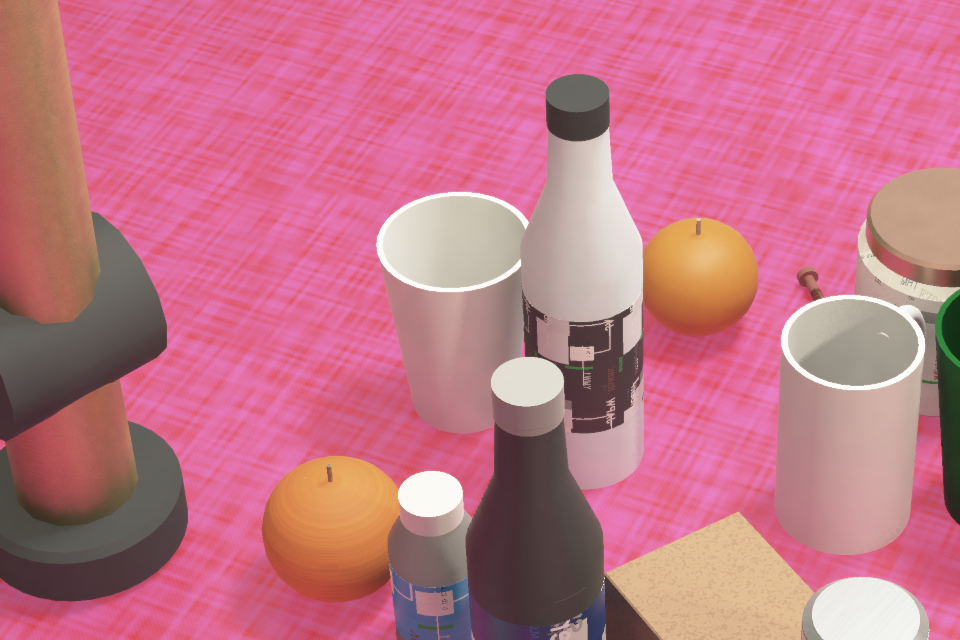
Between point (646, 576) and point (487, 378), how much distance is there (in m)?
0.202

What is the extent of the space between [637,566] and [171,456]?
0.889 feet

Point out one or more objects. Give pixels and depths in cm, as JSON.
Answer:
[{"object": "mug", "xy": [848, 428], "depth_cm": 125.7}, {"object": "cup", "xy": [454, 320], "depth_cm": 132.7}]

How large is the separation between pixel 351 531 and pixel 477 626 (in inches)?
4.95

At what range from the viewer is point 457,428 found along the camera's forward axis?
139.0 cm

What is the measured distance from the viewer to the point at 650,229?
1.512 m

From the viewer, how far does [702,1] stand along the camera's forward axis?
1.682 meters

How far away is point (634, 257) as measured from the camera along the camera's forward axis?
127.5cm

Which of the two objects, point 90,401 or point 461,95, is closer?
point 90,401

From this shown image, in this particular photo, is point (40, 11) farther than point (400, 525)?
No

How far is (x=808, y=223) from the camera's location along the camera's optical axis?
4.955ft

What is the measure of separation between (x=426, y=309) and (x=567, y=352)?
0.079 metres

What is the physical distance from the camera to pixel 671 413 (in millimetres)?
1397

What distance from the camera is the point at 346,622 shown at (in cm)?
129.5

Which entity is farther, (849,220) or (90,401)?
(849,220)

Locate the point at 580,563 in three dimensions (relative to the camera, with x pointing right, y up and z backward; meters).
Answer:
(0.043, -0.104, -1.122)

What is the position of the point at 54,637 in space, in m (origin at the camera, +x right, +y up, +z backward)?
(-0.209, -0.156, -1.296)

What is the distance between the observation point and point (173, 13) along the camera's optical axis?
1698 mm
